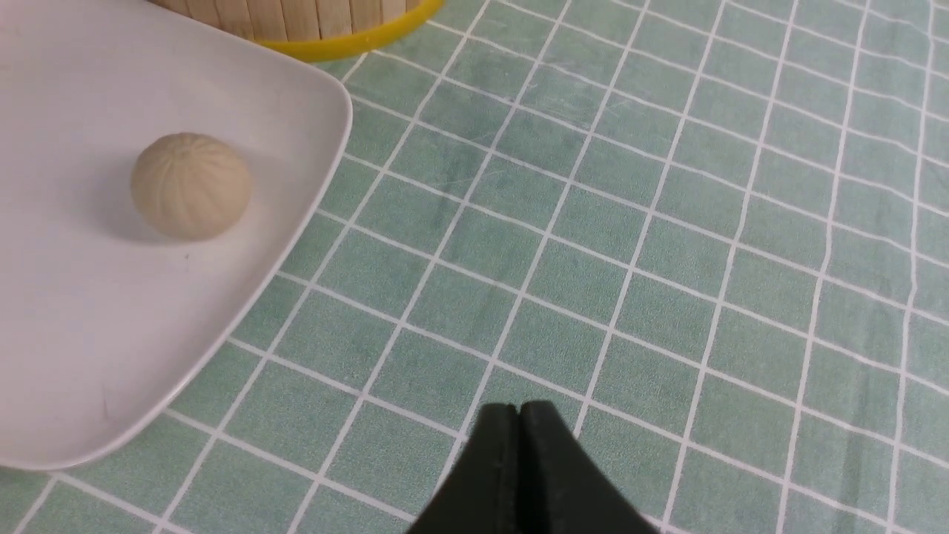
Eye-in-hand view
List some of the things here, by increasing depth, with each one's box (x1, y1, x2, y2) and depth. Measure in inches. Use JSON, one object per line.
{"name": "beige round ball", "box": [130, 133, 253, 241], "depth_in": 12.0}
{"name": "white tray", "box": [0, 0, 352, 470], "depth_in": 12.3}

